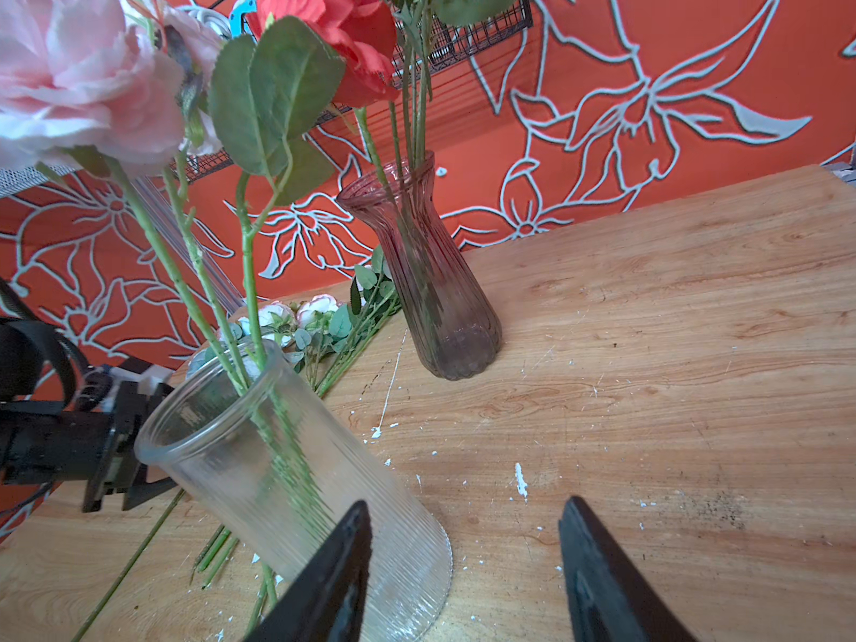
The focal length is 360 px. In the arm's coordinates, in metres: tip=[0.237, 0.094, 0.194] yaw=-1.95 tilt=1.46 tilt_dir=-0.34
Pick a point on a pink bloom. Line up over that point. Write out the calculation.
Pink bloom: at (71, 81)
Going straight down, the gripper lands: below the picture
Gap right in the picture ≈ -0.083 m
Gap up in the picture ≈ 0.083 m
Picture right, in the arm's axes = (cos(yaw), sin(yaw)) = (cos(-1.95), sin(-1.95)) = (-0.370, -0.929)
Picture up, in the arm's axes = (-sin(yaw), cos(yaw)) = (0.929, -0.370)
Move = gap right × picture right + gap up × picture up = -0.083 × (-0.370, -0.929) + 0.083 × (0.929, -0.370) = (0.108, 0.046) m
Target = tip + move = (0.237, 0.094) + (0.108, 0.046) = (0.345, 0.140) m
Distance to move = √(0.108² + 0.046²) = 0.117 m
Lined up before moving (within 0.02 m)? 0.117 ≥ 0.02, so no
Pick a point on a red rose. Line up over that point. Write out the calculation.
Red rose: at (353, 25)
Going straight down, the gripper lands: below the picture
Gap right in the picture ≈ -0.011 m
Gap up in the picture ≈ 0.167 m
Picture right, in the arm's axes = (cos(yaw), sin(yaw)) = (cos(-1.95), sin(-1.95)) = (-0.370, -0.929)
Picture up, in the arm's axes = (-sin(yaw), cos(yaw)) = (0.929, -0.370)
Move = gap right × picture right + gap up × picture up = -0.011 × (-0.370, -0.929) + 0.167 × (0.929, -0.370) = (0.159, -0.052) m
Target = tip + move = (0.237, 0.094) + (0.159, -0.052) = (0.396, 0.042) m
Distance to move = √(0.159² + (-0.052)²) = 0.167 m
Lined up before moving (within 0.02 m)? 0.167 ≥ 0.02, so no
